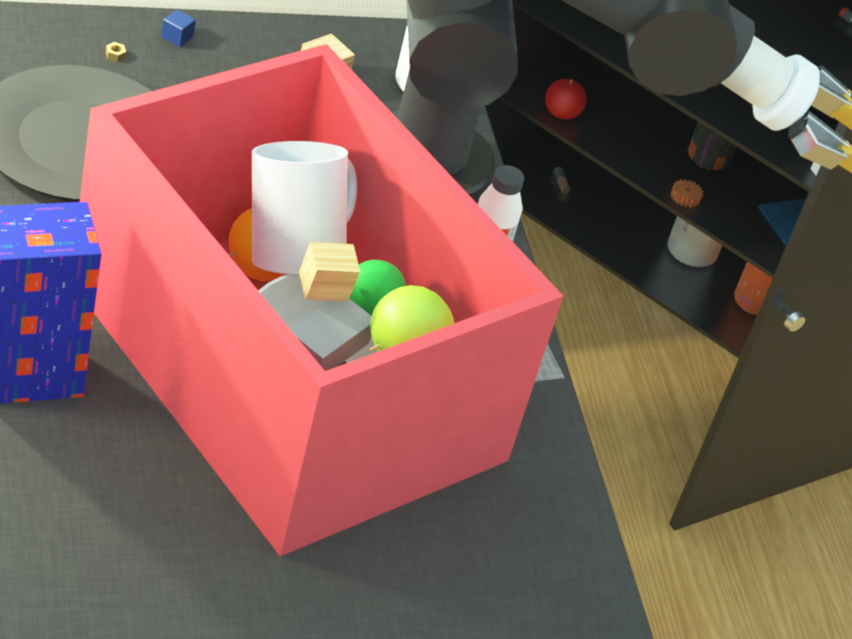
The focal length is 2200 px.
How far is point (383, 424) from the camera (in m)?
1.900
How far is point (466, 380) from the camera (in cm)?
193.4
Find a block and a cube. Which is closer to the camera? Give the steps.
Block: pixel (329, 271), depth ≈ 195.0 cm
Cube: pixel (178, 28), depth ≈ 241.7 cm
Comparison: 195.0 < 241.7
Closer to the camera: block
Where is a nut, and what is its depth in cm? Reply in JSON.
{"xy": [116, 52], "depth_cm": 238.9}
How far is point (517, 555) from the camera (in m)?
2.004
